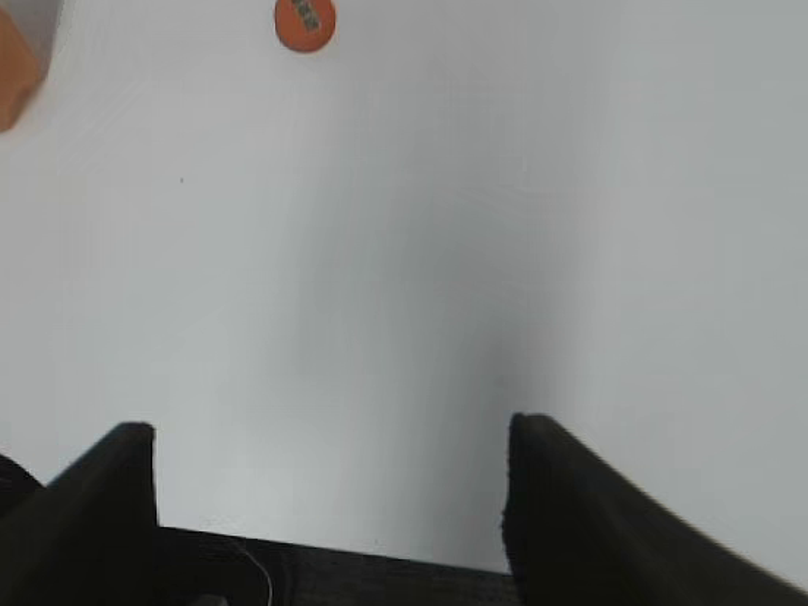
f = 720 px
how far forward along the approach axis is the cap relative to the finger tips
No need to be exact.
about 11 in
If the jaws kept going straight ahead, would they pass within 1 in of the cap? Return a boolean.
false
